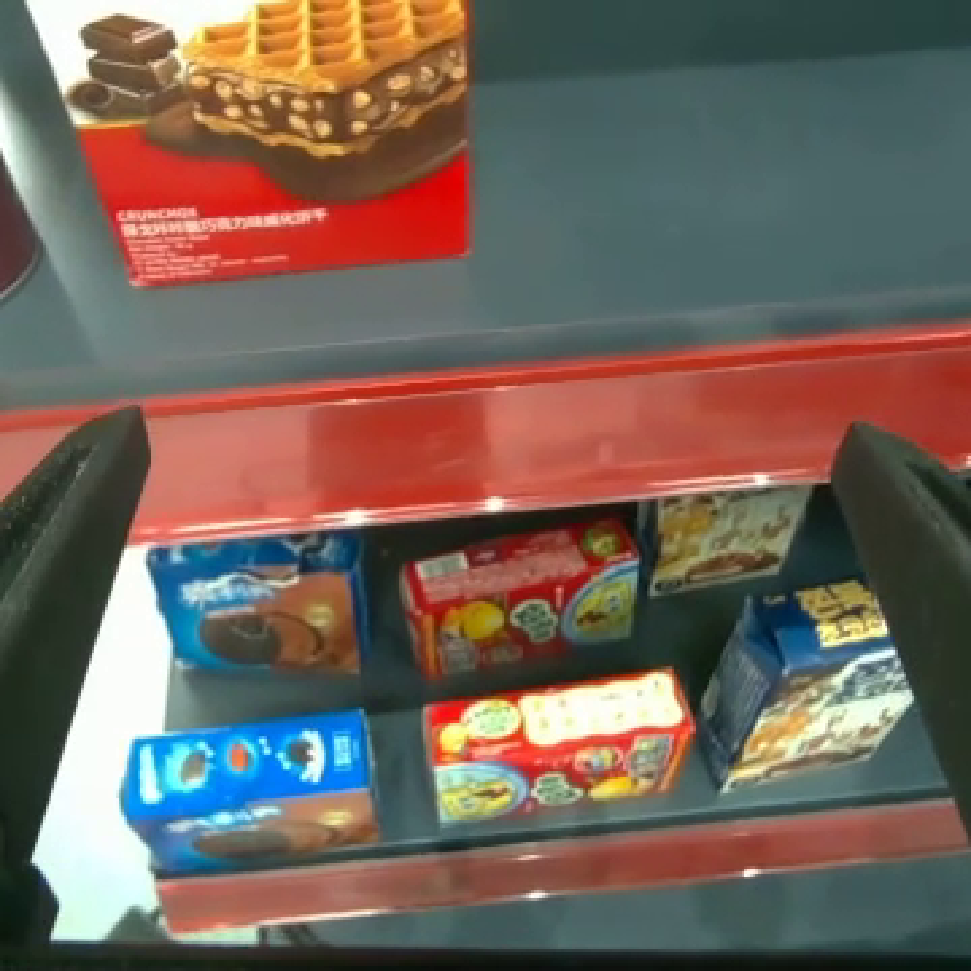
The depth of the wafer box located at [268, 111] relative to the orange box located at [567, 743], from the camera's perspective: closer.
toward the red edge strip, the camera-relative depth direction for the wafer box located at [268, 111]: farther
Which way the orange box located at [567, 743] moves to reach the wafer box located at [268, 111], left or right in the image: left.
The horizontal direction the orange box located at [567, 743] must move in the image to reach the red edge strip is right.
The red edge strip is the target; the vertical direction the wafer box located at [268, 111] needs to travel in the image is down.
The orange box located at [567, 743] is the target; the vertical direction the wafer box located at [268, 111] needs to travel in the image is down.
